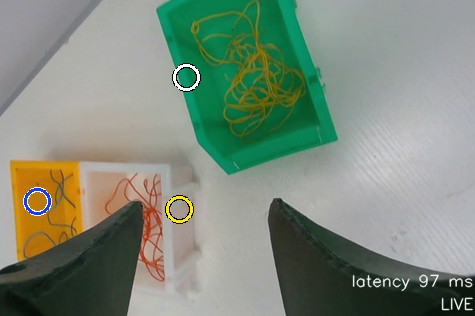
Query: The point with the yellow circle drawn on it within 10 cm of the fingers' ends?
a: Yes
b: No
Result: b
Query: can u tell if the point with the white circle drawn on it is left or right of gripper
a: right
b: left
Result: b
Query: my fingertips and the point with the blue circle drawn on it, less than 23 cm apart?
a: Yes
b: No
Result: b
